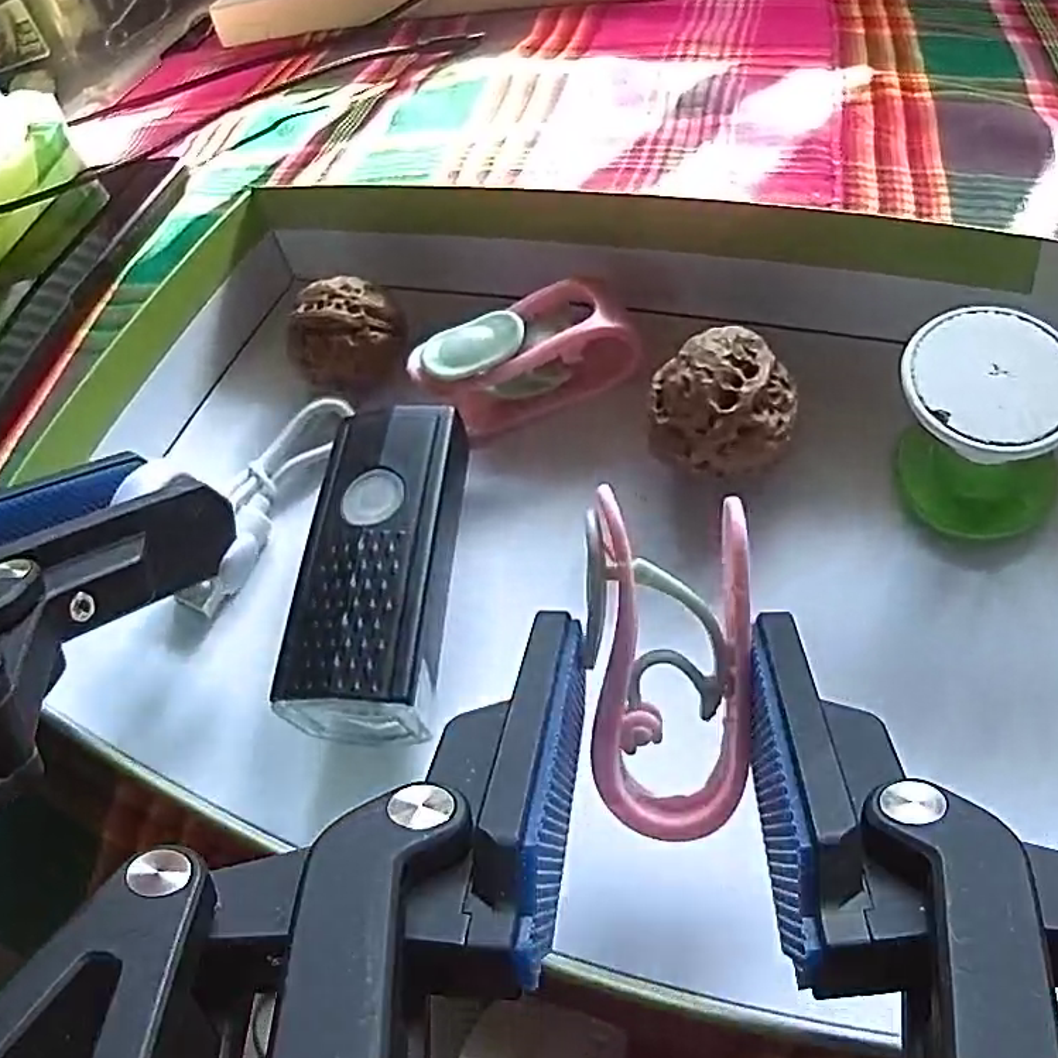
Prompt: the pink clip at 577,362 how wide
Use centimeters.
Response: 2.5 cm

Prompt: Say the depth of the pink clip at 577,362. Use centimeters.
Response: 18.4 cm

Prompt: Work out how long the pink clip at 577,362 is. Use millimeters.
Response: 43 mm

